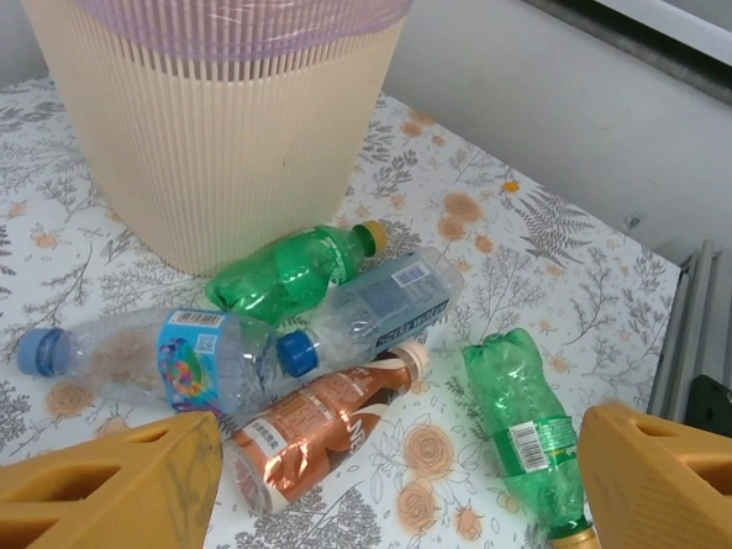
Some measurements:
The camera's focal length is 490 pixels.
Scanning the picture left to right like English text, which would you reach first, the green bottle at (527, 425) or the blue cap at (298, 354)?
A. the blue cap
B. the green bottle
A. the blue cap
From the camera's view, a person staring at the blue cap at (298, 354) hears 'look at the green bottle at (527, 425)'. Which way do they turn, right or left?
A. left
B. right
B. right
